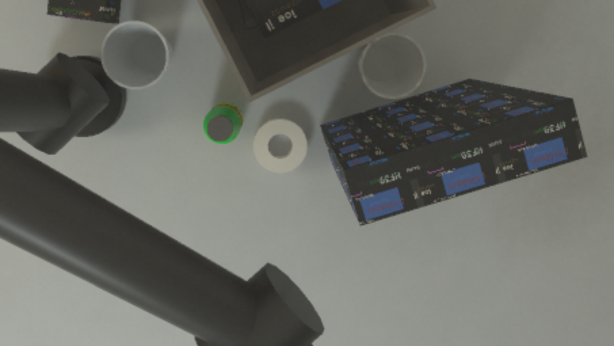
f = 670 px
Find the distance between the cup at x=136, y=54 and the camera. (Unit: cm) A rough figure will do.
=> I'd estimate 84 cm.
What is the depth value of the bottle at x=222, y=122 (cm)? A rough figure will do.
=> Depth: 76 cm.
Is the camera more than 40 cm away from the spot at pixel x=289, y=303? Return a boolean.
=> true
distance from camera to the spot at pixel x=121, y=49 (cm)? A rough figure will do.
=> I'd say 80 cm.
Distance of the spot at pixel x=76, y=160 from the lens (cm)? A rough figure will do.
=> Somewhere near 87 cm.
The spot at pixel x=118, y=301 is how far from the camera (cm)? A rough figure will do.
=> Roughly 91 cm.
